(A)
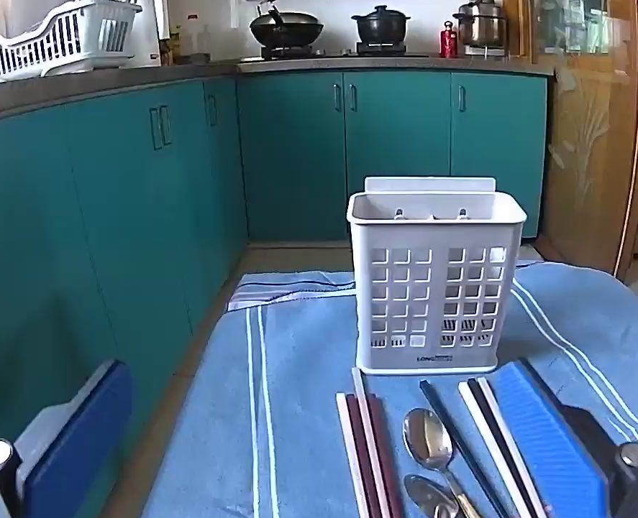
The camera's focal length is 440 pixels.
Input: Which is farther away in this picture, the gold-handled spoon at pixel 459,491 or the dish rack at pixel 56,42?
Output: the dish rack
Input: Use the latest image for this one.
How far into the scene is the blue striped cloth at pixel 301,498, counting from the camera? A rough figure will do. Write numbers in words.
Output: twenty-nine centimetres
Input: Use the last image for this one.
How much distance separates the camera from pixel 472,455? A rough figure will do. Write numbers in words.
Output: thirty-two centimetres
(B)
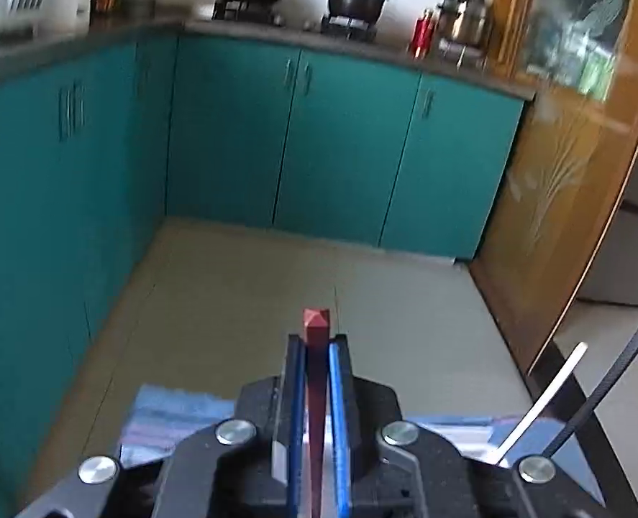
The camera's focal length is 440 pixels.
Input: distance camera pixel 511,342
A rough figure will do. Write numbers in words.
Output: one hundred forty-six centimetres
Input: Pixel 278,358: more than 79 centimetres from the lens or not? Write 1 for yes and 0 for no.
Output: 1
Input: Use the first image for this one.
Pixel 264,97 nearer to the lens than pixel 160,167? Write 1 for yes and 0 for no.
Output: 0
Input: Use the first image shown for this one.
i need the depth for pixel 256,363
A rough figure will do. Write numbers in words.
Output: forty-four centimetres
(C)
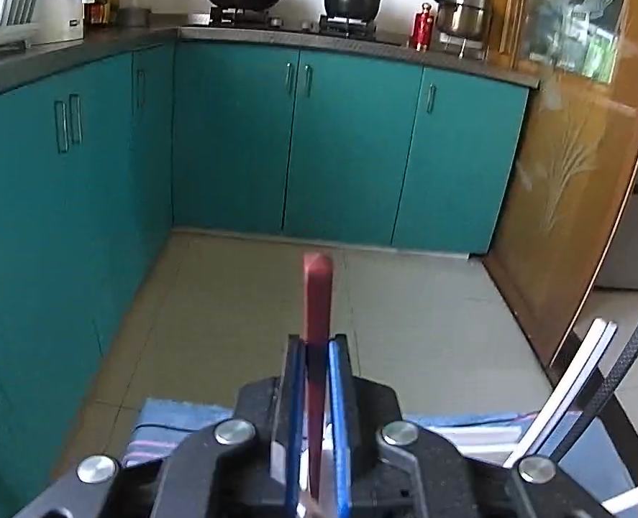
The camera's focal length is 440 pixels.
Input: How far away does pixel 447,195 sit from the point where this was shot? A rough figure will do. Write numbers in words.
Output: one hundred sixty-seven centimetres
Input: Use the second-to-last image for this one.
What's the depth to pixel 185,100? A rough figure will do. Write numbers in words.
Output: one hundred forty-six centimetres
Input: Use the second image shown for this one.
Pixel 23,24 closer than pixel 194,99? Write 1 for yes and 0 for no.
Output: 1
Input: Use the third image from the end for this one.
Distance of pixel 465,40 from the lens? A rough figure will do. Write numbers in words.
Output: one hundred ninety centimetres
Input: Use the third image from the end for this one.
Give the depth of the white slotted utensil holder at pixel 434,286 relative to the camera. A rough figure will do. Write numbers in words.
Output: thirty-seven centimetres
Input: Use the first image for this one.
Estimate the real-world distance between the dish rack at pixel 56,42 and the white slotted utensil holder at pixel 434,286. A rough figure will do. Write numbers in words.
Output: ninety-six centimetres
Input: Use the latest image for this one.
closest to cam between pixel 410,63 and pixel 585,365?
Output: pixel 585,365
